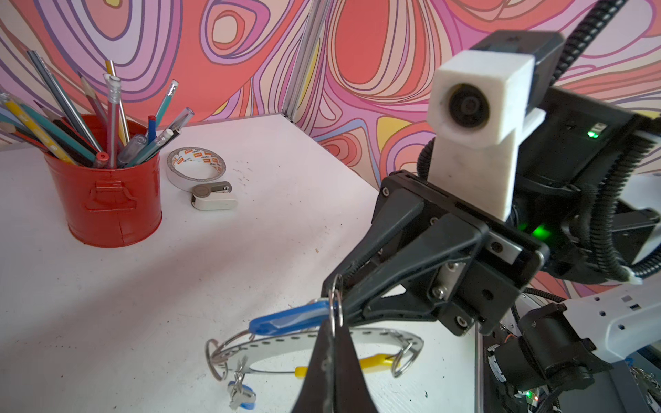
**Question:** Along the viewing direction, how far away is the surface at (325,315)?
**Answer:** 0.109 m

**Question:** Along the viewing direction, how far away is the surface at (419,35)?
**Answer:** 0.556 m

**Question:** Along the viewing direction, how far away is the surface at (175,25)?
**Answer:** 0.420 m

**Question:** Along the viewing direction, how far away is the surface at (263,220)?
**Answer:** 0.414 m

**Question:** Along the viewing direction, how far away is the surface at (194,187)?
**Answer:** 0.366 m

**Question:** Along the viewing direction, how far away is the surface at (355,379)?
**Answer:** 0.064 m

